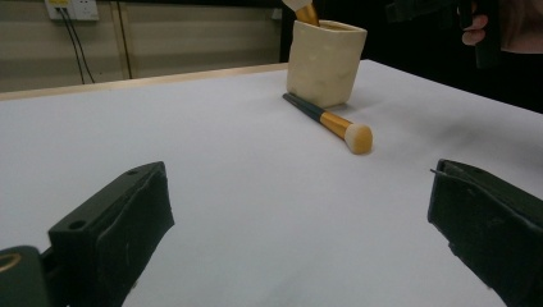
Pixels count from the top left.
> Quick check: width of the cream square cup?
I'd say 3.9 inches.
